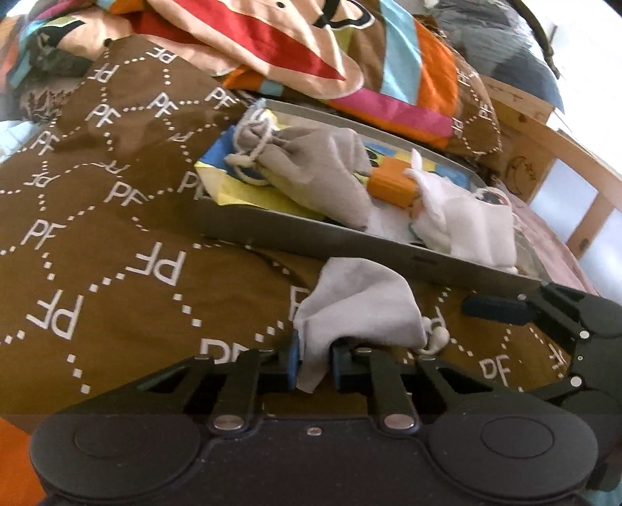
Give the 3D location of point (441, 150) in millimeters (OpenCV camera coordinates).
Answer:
(210, -195, 420)

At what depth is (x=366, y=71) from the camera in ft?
1.148

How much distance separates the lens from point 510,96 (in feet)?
1.871

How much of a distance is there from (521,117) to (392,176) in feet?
2.028

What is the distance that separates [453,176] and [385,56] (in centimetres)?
22.1

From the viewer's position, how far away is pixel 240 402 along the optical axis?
0.220 feet

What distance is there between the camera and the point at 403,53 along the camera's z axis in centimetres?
35.7

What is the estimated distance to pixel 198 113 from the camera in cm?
28.4

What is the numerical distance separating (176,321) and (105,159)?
0.657ft

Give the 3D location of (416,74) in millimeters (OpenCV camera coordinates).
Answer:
(161, -306, 364)

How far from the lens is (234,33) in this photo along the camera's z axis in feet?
0.903

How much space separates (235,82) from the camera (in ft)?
1.080

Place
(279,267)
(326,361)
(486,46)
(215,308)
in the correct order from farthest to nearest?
(486,46) > (279,267) > (215,308) > (326,361)

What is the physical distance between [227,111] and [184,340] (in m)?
0.295

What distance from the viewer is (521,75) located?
591 millimetres

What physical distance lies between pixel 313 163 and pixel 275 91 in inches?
9.26

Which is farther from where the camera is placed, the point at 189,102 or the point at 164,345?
the point at 189,102

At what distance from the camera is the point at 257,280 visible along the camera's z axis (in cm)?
18.1

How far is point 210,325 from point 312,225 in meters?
0.089

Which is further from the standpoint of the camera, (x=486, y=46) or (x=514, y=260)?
(x=486, y=46)

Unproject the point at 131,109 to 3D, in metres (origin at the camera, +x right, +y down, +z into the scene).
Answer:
(-0.198, -0.172, 0.233)

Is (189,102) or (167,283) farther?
(189,102)

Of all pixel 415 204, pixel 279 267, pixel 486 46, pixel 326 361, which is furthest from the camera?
pixel 486 46
